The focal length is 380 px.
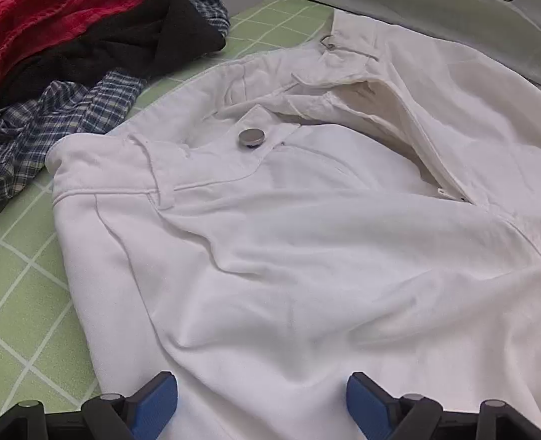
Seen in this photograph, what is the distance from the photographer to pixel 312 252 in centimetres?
18.0

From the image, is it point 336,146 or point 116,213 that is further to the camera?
point 336,146

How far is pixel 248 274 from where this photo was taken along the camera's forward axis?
0.532 ft

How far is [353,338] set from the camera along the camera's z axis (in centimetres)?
14.9

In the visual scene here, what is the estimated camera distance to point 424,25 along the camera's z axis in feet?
1.352

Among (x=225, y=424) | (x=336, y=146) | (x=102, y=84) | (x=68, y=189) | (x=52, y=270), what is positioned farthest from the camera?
(x=102, y=84)

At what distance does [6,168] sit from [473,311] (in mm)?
270

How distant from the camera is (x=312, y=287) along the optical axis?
6.24 inches

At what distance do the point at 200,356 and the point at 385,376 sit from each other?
0.077 meters

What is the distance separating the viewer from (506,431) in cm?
7.0

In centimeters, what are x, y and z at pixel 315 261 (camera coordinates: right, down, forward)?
(2.1, 1.9, 17.5)

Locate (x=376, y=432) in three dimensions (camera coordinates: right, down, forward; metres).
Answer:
(0.033, 0.063, 0.098)

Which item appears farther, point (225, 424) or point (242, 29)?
point (242, 29)

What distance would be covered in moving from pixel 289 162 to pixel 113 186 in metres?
0.097

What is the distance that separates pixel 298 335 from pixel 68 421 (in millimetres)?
93

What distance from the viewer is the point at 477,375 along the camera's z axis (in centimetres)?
14.0

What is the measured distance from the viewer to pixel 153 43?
287mm

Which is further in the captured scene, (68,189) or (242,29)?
(242,29)

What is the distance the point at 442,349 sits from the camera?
14.8 cm

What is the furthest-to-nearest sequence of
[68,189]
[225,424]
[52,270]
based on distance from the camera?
[52,270] → [68,189] → [225,424]

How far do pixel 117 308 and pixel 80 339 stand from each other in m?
0.050

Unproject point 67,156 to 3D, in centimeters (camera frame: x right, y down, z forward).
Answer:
(-10.3, -3.6, 17.3)

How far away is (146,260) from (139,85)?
7.35 inches
